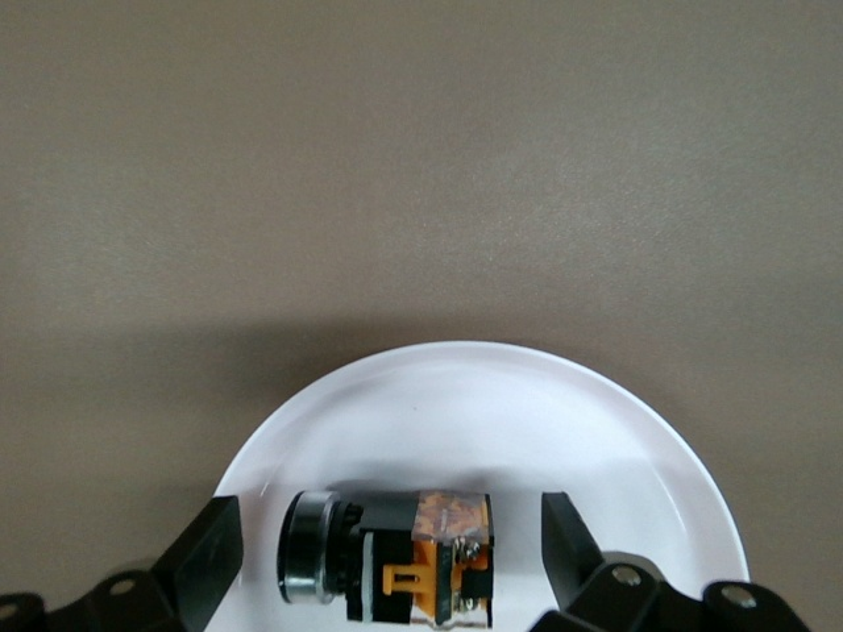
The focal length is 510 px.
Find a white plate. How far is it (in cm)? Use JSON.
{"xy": [510, 421], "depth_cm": 17.7}
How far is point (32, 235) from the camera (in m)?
0.19
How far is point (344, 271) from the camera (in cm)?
18.5
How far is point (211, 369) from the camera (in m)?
0.19
